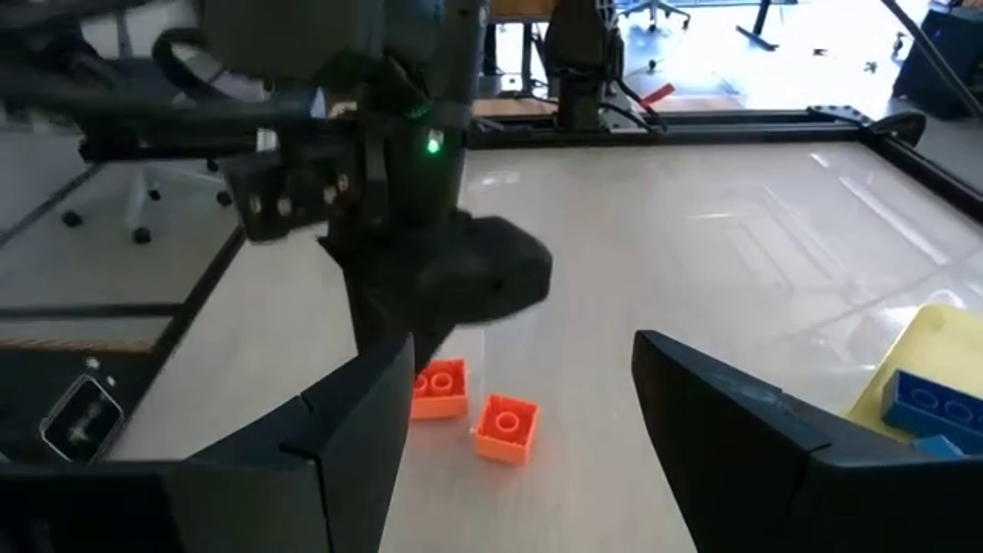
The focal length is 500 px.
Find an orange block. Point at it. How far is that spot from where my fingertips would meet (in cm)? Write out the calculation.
Where the fingertips would meet: pixel (537, 357), depth ≈ 10.9 cm
Orange block: pixel (507, 423), depth ≈ 29.7 cm
Forward = object depth - fingertip depth = 29.7 - 10.9 = 18.8 cm
Right of the fingertips ≈ 0.1 cm
Down from the fingertips ≈ 7.1 cm
Total distance = √(forward² + right² + down²) = √(18.8² + 0.1² + 7.1²) = 20.1 cm
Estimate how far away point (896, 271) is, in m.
0.431
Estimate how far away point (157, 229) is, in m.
2.095
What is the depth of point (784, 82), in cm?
303.0
